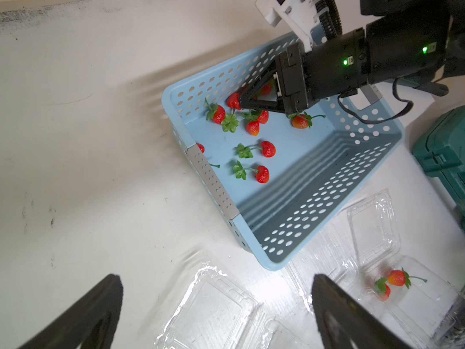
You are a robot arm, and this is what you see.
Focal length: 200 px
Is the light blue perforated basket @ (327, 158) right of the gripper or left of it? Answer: right
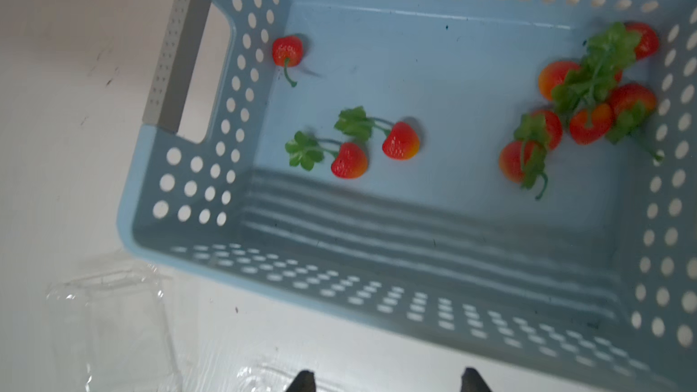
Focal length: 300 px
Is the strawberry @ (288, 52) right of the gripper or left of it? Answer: left
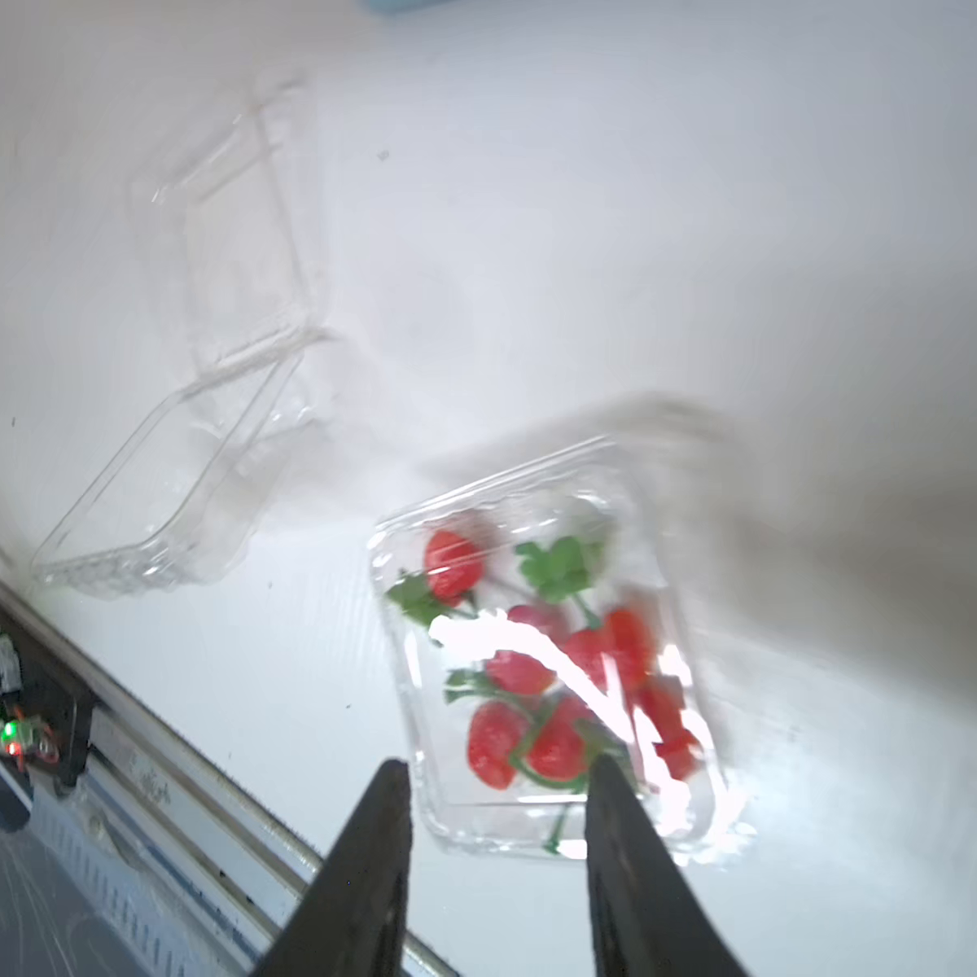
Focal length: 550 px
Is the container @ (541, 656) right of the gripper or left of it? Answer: right
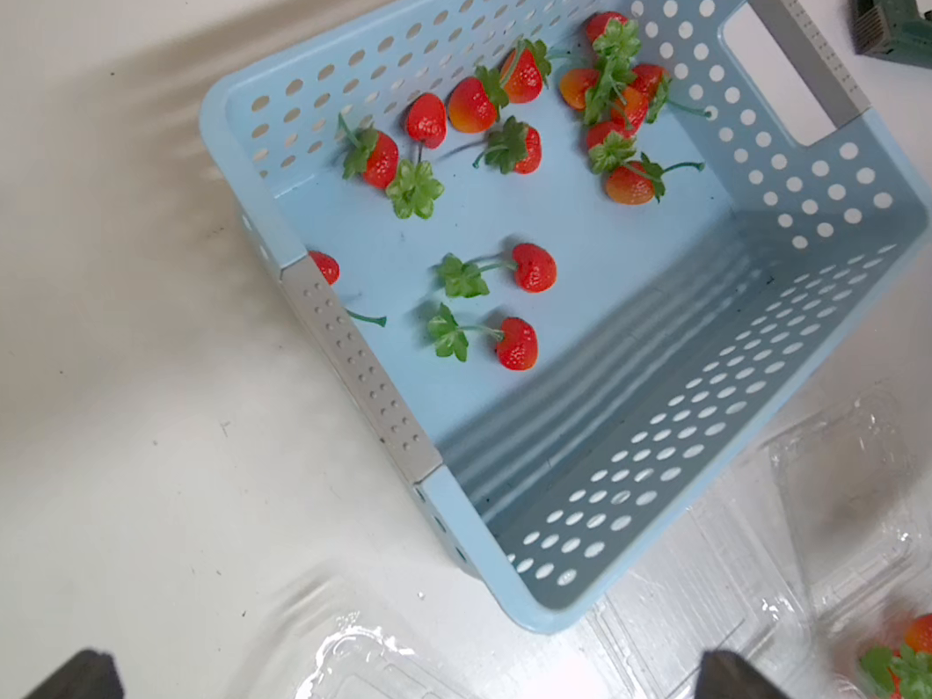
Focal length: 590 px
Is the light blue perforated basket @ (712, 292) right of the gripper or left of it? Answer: right
